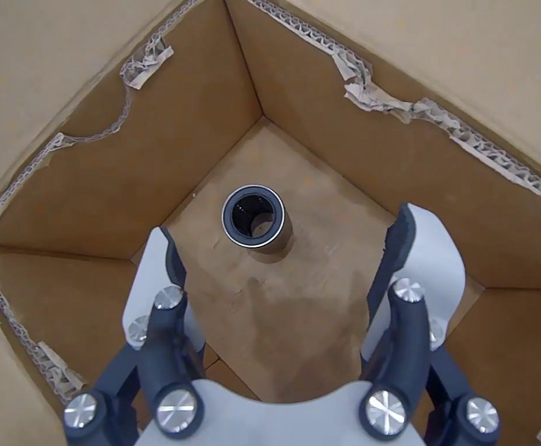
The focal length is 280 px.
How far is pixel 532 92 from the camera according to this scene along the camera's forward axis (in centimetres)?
10.9

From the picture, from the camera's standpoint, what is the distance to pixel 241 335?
0.889ft

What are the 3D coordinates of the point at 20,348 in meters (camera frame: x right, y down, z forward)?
(-0.129, 0.064, 0.142)

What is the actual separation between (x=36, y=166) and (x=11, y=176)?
1.5 cm

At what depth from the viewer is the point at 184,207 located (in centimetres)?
30.9

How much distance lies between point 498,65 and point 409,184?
9.4 centimetres

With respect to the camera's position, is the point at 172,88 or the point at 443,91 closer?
the point at 443,91

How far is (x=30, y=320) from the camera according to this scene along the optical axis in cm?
15.5

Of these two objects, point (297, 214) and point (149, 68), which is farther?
point (297, 214)

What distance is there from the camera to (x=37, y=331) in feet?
0.50

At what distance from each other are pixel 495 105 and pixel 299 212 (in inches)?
7.59

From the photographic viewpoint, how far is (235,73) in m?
0.24

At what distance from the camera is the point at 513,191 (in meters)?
0.12

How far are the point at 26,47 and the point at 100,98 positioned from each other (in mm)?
44

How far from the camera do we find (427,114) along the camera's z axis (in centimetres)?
13.0

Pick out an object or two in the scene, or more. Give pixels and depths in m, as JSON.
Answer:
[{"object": "cylinder", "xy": [256, 224], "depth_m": 0.278}]

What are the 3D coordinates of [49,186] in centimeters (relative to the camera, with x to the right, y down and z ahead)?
(-14.3, -2.3, 18.2)

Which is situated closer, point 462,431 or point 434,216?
point 462,431
